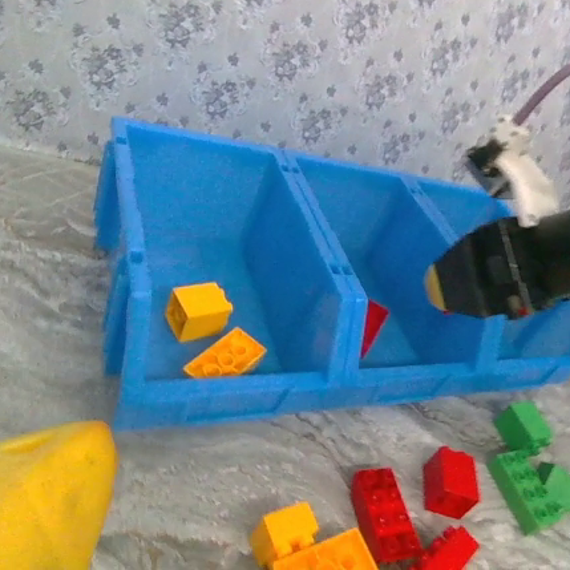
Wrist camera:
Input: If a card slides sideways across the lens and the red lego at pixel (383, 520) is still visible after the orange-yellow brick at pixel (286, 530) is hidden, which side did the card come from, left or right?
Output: left
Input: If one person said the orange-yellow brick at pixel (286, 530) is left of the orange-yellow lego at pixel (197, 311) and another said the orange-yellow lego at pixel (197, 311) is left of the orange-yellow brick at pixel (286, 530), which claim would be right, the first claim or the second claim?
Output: the second claim
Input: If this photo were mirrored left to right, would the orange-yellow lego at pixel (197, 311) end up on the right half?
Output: yes
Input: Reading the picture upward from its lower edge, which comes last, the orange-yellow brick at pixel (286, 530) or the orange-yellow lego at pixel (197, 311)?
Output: the orange-yellow lego
